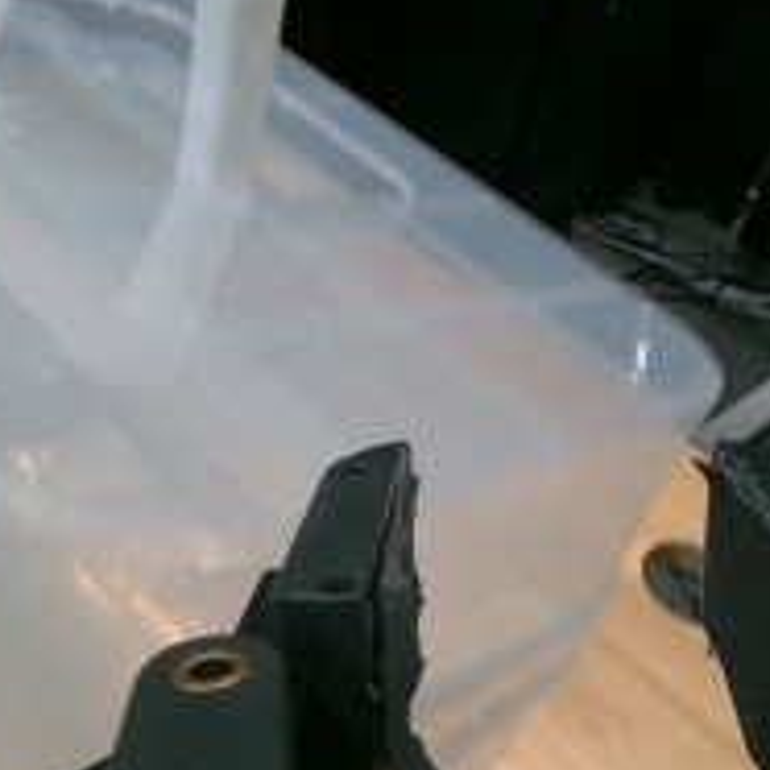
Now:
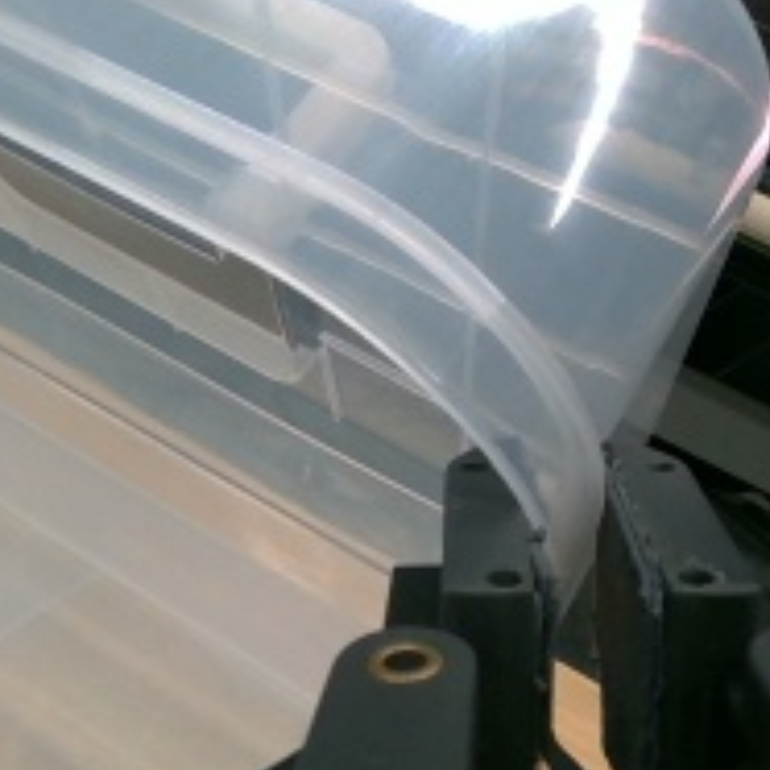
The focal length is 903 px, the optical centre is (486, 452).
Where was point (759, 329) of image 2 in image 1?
out of view
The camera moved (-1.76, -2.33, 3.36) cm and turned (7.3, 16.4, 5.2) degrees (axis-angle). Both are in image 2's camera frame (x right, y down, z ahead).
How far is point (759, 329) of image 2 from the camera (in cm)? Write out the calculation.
Match in image 1: out of view, so can't triangulate
Depth ≈ 182.1 cm
